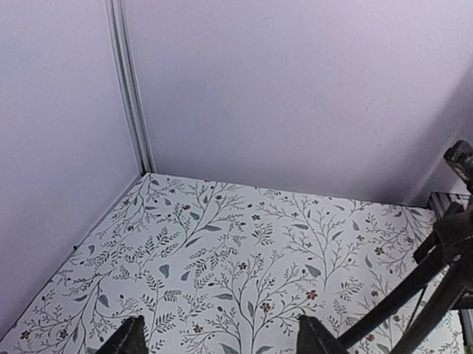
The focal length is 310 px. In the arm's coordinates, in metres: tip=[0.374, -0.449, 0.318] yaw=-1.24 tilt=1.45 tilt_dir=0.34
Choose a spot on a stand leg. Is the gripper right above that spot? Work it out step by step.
Stand leg: at (450, 289)
Going straight down, the gripper lands: below the picture
Error right in the picture ≈ 0.150 m
Error up in the picture ≈ 0.042 m
Picture right, in the arm's axes = (cos(yaw), sin(yaw)) = (cos(-1.24), sin(-1.24)) = (0.325, -0.946)
Picture up, in the arm's axes = (-sin(yaw), cos(yaw)) = (0.946, 0.325)
Move = error right × picture right + error up × picture up = 0.150 × (0.325, -0.946) + 0.042 × (0.946, 0.325) = (0.088, -0.128) m
Goal = tip + move = (0.374, -0.449) + (0.088, -0.128) = (0.462, -0.577) m
Length of the move = √(0.088² + (-0.128)²) = 0.155 m
Lined up (within 0.02 m)? 0.155 ≥ 0.02, so no
